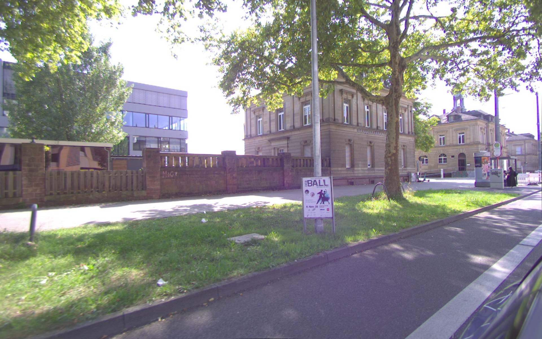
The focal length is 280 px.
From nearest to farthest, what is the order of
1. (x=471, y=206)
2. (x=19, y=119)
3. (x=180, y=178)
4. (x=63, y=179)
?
(x=471, y=206) → (x=63, y=179) → (x=180, y=178) → (x=19, y=119)

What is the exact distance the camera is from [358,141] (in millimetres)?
25891

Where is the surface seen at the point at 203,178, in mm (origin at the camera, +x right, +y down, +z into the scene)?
(-3670, 669, 16172)

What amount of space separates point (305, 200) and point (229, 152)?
11553mm

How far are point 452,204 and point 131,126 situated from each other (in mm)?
46044

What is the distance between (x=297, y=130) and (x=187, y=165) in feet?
43.4

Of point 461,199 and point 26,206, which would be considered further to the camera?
point 461,199

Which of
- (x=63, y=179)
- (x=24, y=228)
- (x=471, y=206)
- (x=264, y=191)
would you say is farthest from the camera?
(x=264, y=191)

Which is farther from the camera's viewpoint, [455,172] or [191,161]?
[455,172]

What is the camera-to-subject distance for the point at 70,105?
20.0 metres

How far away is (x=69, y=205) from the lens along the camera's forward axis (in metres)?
11.7

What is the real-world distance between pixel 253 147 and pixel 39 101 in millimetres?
19195

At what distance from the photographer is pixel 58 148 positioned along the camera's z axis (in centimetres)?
1298

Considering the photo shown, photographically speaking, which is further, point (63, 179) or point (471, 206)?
point (63, 179)

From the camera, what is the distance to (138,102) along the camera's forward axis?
4631 cm

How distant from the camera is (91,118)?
85.4ft

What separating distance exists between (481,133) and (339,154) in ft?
141

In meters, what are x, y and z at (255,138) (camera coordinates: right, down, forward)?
(-1.39, -3.08, 31.83)

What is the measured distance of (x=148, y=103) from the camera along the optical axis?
47340mm

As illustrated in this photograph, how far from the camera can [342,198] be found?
13.1 metres

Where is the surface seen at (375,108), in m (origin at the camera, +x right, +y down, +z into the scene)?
(10.84, -5.63, 28.17)

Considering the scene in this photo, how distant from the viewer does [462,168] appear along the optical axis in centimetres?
5359

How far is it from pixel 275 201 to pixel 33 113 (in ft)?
67.7
